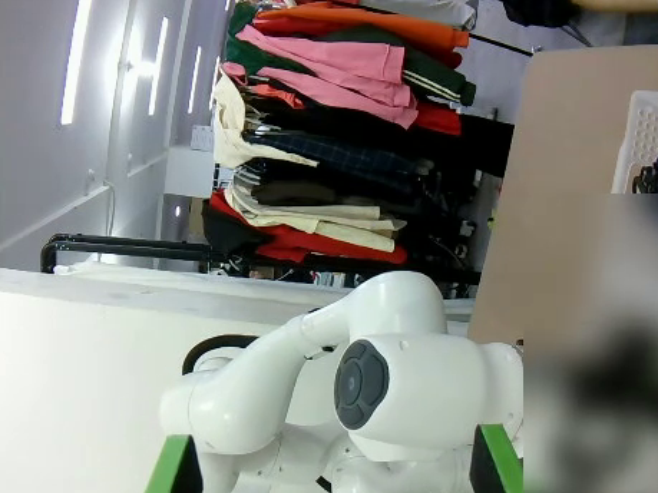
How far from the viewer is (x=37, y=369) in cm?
185.0

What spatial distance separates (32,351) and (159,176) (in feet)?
13.298

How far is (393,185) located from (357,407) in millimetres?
1600

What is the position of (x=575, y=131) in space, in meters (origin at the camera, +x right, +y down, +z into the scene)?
(0.366, -0.179, 0.708)

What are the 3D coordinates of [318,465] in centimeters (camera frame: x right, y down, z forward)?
(-1.9, 40.2, 90.0)

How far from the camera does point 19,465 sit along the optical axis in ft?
6.376

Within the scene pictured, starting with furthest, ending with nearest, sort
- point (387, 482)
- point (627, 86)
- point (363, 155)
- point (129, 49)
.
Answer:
point (129, 49) > point (363, 155) > point (387, 482) > point (627, 86)

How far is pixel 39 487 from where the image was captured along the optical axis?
1975mm

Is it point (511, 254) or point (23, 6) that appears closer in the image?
point (511, 254)

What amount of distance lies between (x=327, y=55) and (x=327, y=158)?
36.8 centimetres

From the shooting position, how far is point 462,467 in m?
0.909

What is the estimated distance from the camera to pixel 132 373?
6.117 ft

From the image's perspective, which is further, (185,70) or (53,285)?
(185,70)

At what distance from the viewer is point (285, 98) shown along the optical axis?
1.757m

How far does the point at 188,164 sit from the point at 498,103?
395.3 centimetres

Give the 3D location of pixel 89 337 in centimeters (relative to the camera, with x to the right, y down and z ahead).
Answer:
(-92.1, 33.5, 183.2)

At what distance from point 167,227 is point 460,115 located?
14.659ft

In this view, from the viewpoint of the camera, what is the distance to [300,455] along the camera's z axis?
0.886 m

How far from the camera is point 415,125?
1.786m

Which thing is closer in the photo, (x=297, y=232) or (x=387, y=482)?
(x=387, y=482)

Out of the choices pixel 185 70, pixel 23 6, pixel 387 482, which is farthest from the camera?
pixel 185 70

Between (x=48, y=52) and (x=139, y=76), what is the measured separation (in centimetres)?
184.0

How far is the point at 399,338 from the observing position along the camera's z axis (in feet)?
1.255
